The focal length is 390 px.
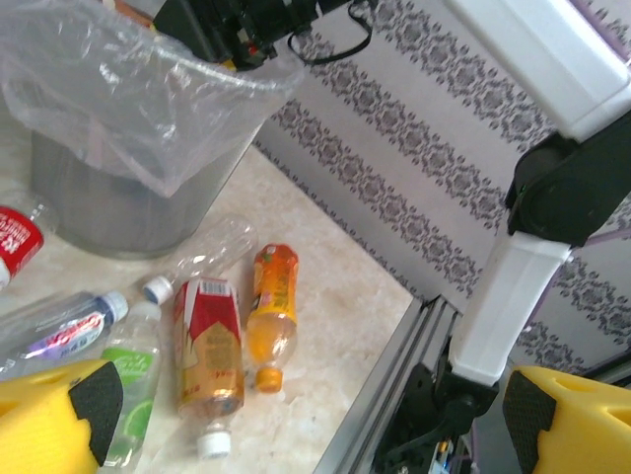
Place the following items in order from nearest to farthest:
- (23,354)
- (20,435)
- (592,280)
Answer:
(20,435)
(23,354)
(592,280)

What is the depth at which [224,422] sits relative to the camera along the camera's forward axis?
37.4cm

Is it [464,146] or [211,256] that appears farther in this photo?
[464,146]

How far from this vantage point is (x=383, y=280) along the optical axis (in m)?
0.736

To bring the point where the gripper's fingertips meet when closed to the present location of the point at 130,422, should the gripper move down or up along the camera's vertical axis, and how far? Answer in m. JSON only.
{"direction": "down", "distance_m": 0.115}

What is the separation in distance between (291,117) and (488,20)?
0.580 meters

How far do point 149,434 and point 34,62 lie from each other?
33.0 cm

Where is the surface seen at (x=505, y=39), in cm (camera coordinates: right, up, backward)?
(14.9, 15.2, -29.1)

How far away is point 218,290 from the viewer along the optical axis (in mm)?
438

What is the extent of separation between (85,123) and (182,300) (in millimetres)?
199

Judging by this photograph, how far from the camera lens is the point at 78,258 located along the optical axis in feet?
1.469

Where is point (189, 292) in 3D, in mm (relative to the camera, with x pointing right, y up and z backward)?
(-131, -58, -425)

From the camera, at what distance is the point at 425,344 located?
0.679m

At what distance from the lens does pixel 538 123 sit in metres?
0.617

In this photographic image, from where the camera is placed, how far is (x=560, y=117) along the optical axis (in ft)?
0.979

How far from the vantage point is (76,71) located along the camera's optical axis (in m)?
0.269

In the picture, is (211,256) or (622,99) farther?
(211,256)

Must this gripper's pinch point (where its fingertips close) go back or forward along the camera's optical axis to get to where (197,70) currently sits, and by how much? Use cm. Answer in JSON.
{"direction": "forward", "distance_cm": 19.5}

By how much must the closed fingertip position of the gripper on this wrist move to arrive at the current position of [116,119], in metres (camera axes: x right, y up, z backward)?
(-0.146, 0.125, -0.196)

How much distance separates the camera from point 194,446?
381mm

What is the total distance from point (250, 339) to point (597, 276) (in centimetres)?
59.4

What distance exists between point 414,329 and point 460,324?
255mm

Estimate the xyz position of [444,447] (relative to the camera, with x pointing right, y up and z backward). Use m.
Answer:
(0.189, -0.290, -0.538)

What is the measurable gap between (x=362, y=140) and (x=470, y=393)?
504 mm

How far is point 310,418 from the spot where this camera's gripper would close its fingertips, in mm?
415

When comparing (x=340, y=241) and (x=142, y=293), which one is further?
(x=340, y=241)

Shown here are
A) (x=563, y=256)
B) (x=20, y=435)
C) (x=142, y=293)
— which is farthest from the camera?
(x=142, y=293)
